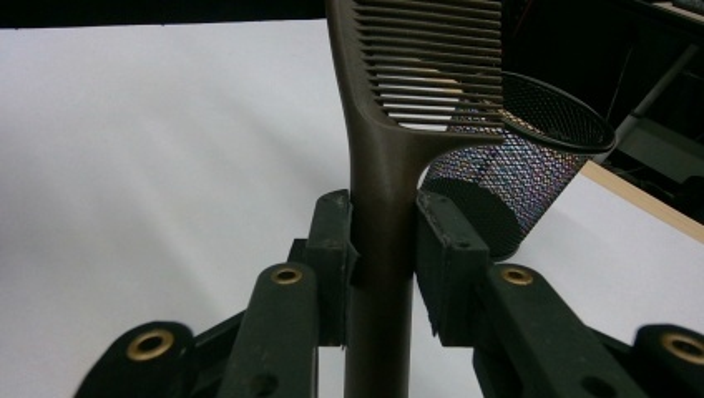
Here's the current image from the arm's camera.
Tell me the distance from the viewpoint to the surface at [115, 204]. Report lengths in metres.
0.211 m
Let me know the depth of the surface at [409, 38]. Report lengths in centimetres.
8.4 cm
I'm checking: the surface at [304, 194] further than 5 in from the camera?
yes
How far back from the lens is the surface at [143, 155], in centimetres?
24.6 cm
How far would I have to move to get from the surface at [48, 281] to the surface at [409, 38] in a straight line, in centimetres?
19.5 cm
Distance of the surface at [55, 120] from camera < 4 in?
no
